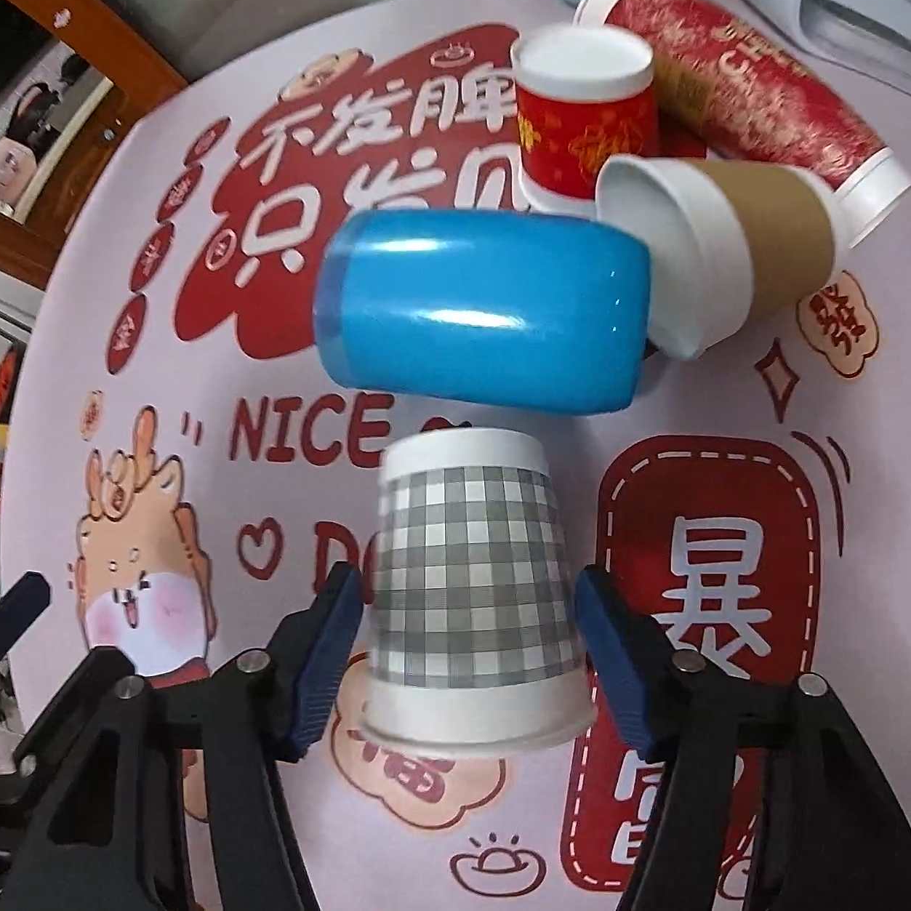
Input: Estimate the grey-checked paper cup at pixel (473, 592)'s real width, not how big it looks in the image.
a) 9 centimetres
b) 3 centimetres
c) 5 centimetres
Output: c)
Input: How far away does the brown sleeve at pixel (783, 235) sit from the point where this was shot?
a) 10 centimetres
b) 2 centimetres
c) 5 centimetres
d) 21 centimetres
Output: a)
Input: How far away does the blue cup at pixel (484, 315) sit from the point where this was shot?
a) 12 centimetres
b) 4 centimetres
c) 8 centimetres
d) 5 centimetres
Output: a)
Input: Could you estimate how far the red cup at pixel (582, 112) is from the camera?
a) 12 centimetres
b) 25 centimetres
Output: a)
